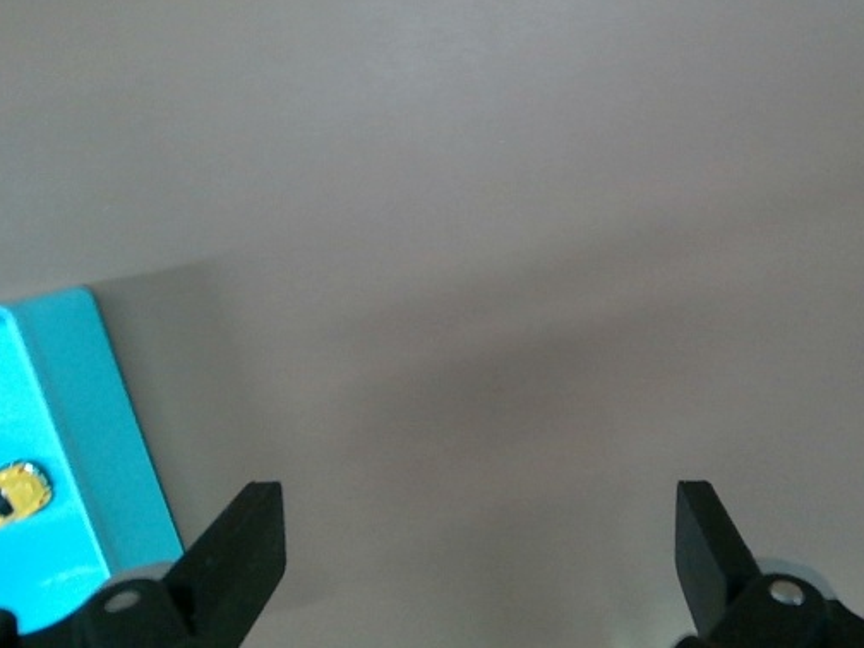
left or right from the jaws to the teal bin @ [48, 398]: left
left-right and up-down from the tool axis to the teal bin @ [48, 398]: 32.5 cm left, 7.2 cm down
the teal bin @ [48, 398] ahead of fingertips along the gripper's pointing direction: 29.3 cm
